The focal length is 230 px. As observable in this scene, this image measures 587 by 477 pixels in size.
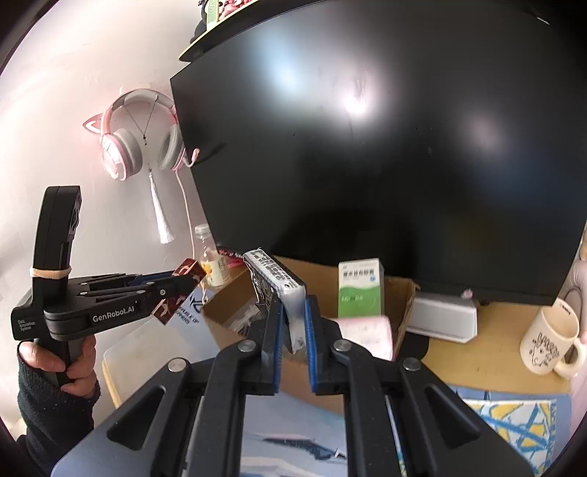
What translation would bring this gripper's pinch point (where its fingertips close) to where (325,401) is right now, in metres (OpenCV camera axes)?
(0.033, 0.127, 0.064)

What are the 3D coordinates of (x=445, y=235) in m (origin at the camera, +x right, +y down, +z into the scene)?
(0.171, -0.010, 0.211)

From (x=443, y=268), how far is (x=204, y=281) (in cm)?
45.2

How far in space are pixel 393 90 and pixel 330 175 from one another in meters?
0.122

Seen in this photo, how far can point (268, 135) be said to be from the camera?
10.19 inches

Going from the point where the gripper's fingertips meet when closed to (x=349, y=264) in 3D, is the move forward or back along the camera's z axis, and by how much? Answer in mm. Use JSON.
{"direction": "forward", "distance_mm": 121}

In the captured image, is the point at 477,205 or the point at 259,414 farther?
the point at 259,414

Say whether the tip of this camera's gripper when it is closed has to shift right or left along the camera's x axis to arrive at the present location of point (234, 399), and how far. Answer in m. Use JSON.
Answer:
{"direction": "left", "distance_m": 0.017}

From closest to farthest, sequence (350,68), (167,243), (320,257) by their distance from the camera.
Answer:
(350,68) → (320,257) → (167,243)

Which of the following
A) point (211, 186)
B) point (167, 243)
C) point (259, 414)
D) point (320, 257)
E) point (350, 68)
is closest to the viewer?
point (350, 68)

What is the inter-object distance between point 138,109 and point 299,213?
0.413 metres

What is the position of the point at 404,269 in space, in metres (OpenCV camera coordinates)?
(0.141, 0.033, 0.261)

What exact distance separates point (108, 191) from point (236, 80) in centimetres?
32.3

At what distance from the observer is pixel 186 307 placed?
0.434 metres

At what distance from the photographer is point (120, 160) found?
27.7 centimetres

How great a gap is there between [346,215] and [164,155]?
0.383 m

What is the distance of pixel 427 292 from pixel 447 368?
0.387 feet

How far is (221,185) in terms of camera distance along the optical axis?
34.6 cm

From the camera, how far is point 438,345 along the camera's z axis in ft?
0.868

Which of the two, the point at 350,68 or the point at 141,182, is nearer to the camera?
the point at 350,68

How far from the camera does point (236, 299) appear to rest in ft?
1.056

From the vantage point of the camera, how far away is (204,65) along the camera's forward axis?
0.777 ft

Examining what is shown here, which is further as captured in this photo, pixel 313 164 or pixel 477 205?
pixel 313 164

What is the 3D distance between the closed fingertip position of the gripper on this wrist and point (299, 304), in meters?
0.012

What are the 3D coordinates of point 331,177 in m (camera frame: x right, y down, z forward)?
(0.045, -0.076, 0.250)

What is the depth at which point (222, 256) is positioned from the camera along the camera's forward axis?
1.519 ft

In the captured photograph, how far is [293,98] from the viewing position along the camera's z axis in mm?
217
